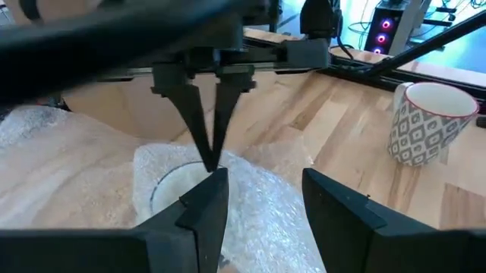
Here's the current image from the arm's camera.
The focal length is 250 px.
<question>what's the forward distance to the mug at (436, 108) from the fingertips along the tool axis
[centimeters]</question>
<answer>Roughly 21.4 cm.</answer>
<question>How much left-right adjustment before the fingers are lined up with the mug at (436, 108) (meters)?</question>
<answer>0.237 m to the right.</answer>
